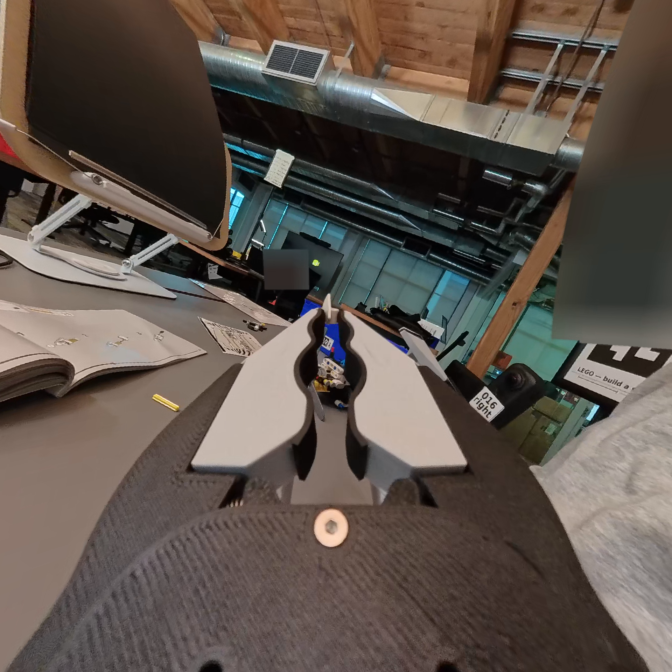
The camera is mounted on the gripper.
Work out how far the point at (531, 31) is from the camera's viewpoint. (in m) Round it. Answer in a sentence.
Along the camera's viewing axis, the point at (531, 31) is 2.26 m out.

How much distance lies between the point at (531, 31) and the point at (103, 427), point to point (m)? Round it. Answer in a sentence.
distance from the point at (531, 31) to the point at (103, 427) is roughly 3.68 m

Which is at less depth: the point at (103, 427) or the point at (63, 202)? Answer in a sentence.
Depth-wise, of the point at (103, 427) and the point at (63, 202), the nearer is the point at (103, 427).

